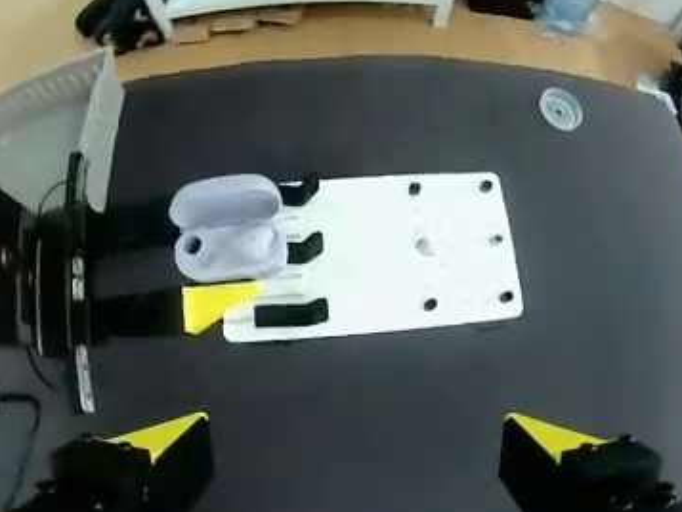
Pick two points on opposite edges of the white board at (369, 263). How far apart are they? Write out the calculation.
True size ≈ 15.6 cm
Opposite edges: (363, 179), (374, 331)
Size in the image = √((374 − 363)² + (331 − 179)²) = 152 px
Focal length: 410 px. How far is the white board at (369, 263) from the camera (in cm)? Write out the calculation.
Depth = focal length × true size ÷ size in the image = 410 × 15.6 ÷ 152 = 42.1 cm
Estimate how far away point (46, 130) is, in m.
0.409
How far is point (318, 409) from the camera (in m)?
0.365
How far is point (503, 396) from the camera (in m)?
0.379
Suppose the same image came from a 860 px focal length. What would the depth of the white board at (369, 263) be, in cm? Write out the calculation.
Depth = focal length × true size ÷ size in the image = 860 × 15.6 ÷ 152 = 88.3 cm
